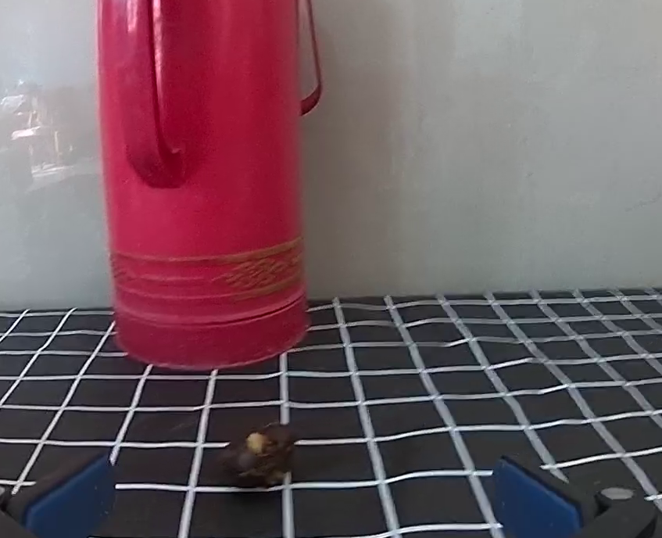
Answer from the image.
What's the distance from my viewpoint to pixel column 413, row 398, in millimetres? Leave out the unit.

336

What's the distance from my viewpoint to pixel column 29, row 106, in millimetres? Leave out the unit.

450

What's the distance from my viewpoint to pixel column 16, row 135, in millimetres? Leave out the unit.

455

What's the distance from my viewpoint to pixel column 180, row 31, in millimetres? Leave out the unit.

306

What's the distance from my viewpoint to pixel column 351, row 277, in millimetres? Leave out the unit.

517

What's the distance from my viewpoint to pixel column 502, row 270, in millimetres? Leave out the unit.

532

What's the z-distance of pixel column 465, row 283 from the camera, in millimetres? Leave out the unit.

531

